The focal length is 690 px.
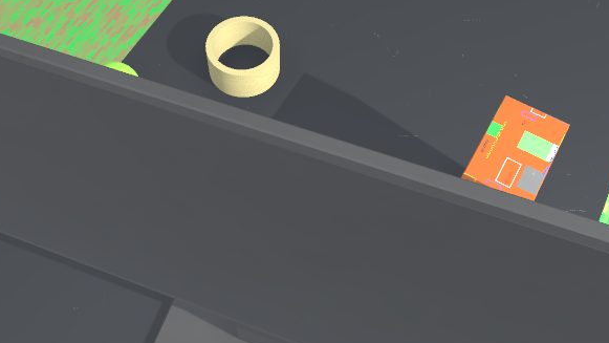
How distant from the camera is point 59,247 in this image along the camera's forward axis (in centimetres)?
62.4

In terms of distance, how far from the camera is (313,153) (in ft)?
1.014

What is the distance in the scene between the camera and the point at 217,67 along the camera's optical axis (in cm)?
84.1

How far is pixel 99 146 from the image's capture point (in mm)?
387

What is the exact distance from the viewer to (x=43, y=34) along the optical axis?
1.816 m

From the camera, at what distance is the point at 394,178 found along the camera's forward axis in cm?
30.4

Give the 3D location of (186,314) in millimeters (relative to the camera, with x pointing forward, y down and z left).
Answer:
(740, 151, 126)

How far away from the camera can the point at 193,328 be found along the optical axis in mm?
733

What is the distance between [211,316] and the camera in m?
0.740

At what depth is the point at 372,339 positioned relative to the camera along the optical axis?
52.2 cm

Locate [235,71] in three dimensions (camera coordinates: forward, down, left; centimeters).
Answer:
(83.9, -12.1, 8.5)

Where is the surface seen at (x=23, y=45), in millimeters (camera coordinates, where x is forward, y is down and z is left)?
(326, -60, 135)
